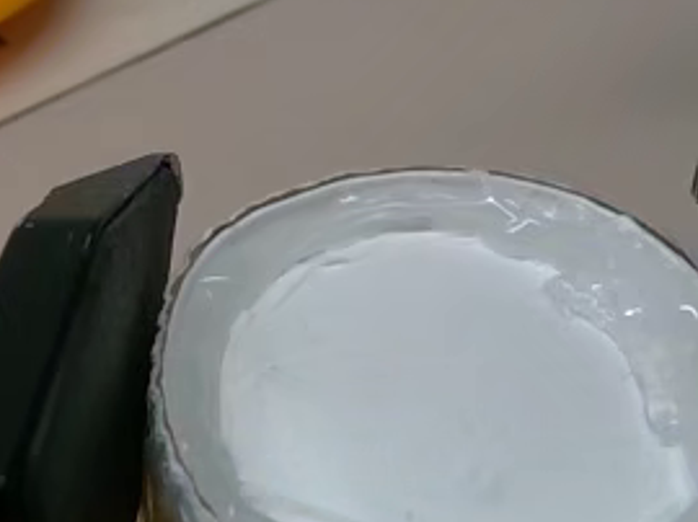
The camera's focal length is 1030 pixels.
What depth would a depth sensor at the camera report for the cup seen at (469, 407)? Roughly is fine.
around 8 centimetres
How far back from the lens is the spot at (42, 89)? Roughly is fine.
around 30 centimetres
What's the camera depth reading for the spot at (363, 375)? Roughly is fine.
around 8 centimetres
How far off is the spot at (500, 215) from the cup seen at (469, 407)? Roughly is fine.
around 2 centimetres
